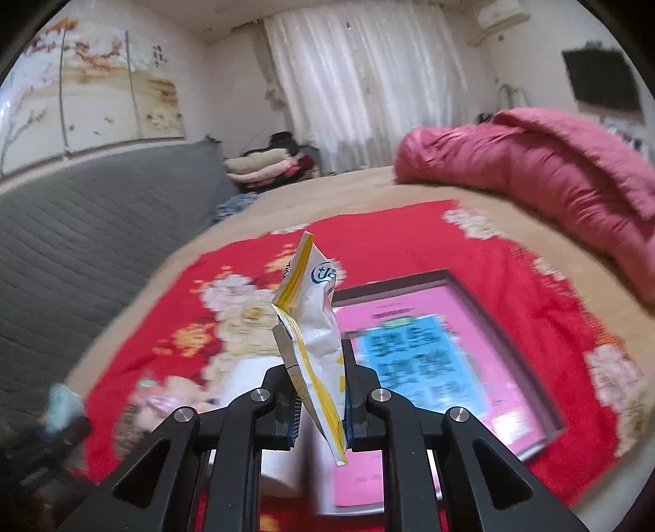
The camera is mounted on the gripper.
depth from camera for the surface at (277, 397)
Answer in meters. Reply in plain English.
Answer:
The distance between the lens and the surface at (277, 397) is 0.081 m.
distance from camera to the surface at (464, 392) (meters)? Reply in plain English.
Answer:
From where the picture was taken, the surface at (464, 392) is about 0.219 m away.
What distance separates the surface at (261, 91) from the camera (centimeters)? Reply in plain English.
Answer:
The depth of the surface at (261, 91) is 224.8 cm.
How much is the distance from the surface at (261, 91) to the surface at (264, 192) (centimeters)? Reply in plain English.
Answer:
Going straight from the surface at (261, 91) to the surface at (264, 192) covers 158.6 cm.
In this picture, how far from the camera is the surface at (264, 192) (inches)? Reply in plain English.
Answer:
The surface at (264, 192) lies at roughly 71.0 in from the camera.
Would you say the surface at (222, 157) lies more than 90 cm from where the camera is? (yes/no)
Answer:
yes
